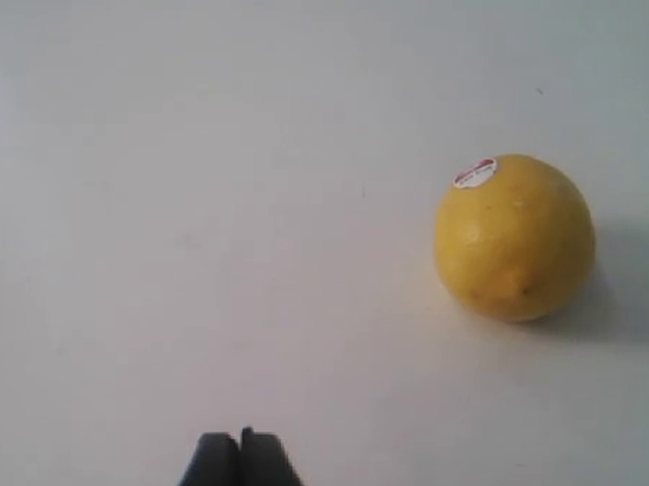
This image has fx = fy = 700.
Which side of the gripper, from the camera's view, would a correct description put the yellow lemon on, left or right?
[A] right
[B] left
[A] right
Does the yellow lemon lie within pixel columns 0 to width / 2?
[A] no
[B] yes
[A] no
